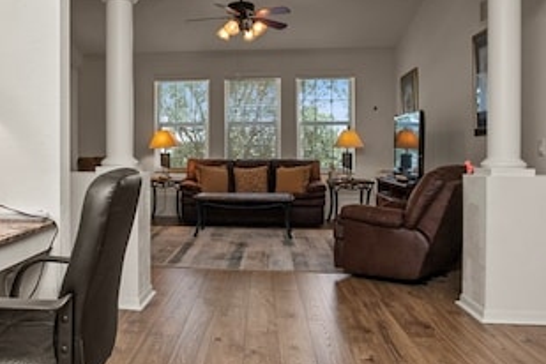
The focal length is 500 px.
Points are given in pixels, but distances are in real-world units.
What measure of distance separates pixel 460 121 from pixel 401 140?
95cm

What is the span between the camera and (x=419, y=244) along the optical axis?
4091 millimetres

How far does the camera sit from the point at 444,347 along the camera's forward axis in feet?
9.47

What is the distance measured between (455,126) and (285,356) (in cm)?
383

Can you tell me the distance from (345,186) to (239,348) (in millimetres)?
5177

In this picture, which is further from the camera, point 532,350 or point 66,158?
point 532,350

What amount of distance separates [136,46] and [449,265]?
5.87 metres

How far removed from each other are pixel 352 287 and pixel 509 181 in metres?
1.35

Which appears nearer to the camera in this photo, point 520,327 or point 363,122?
point 520,327

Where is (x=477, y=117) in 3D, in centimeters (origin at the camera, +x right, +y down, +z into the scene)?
(185, -61, 500)

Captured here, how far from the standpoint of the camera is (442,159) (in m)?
6.06

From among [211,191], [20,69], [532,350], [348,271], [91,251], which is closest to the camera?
[91,251]

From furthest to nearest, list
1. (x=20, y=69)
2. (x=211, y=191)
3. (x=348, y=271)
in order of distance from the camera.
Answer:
(x=211, y=191) > (x=348, y=271) > (x=20, y=69)

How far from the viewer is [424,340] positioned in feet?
9.76

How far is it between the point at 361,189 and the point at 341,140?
782 millimetres

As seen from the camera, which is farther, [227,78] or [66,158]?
[227,78]

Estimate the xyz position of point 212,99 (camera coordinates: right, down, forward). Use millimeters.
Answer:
(-1042, -1392, 8351)

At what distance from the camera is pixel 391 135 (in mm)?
8343

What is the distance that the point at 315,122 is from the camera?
334 inches

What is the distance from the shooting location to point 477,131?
4.96 m

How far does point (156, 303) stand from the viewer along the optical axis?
3.39m

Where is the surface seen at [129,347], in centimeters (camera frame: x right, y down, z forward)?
(-77, 87, 262)

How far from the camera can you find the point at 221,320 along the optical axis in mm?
3111
